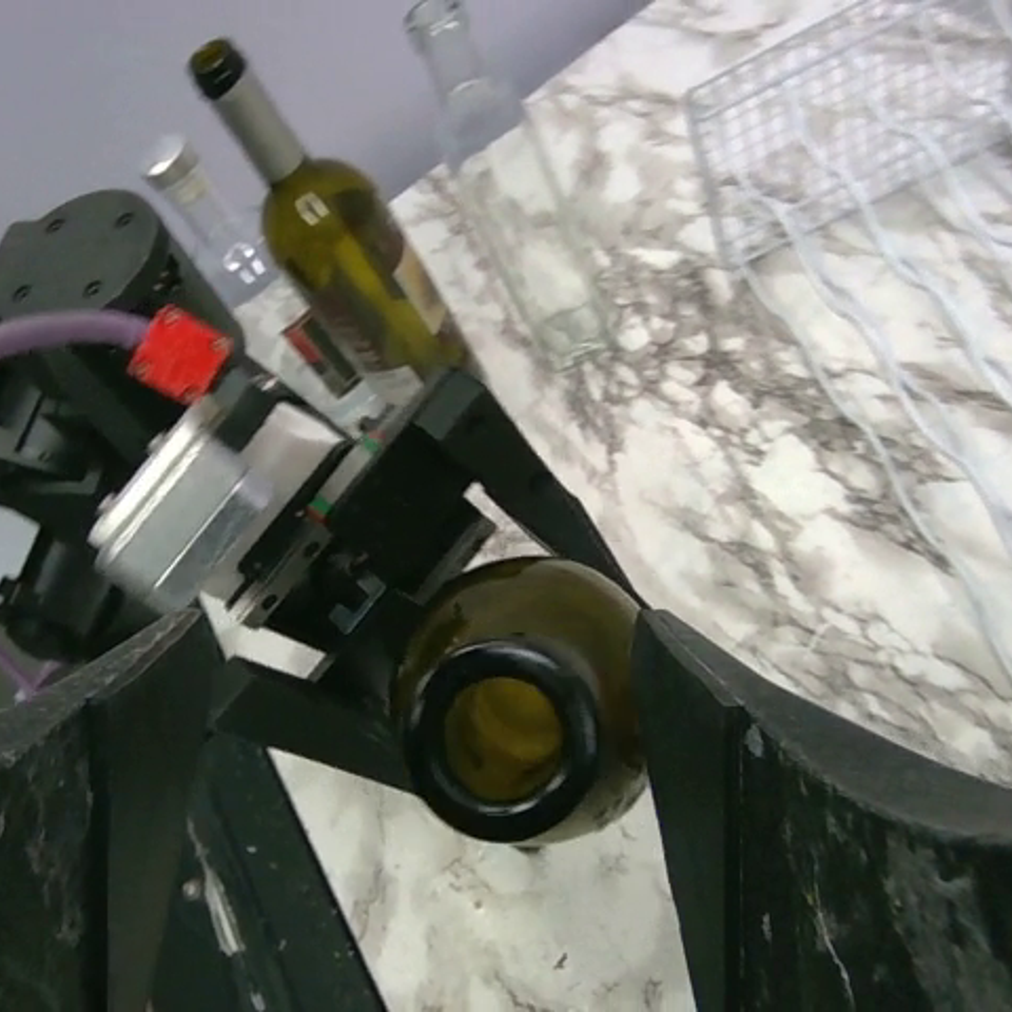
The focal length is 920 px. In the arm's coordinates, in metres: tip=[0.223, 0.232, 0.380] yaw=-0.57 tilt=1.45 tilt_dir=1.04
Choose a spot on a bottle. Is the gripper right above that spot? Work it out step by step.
Bottle: at (494, 757)
Spot straight below the gripper: (529, 735)
Offset right in the picture ~ -0.009 m
Offset up in the picture ~ -0.003 m
Picture right, in the arm's axes = (cos(yaw), sin(yaw)) = (cos(-0.57), sin(-0.57)) = (0.842, -0.540)
Picture up, in the arm's axes = (-sin(yaw), cos(yaw)) = (0.540, 0.842)
Move = offset right * picture right + offset up * picture up = -0.009 * (0.842, -0.540) + (-0.003) * (0.540, 0.842) = (-0.009, 0.002) m
Goal = tip + move = (0.223, 0.232) + (-0.009, 0.002) = (0.214, 0.234) m
Distance to move = sqrt((-0.009)**2 + 0.002**2) = 0.009 m
Lined up (within 0.02 m)? 0.009 < 0.02, so yes
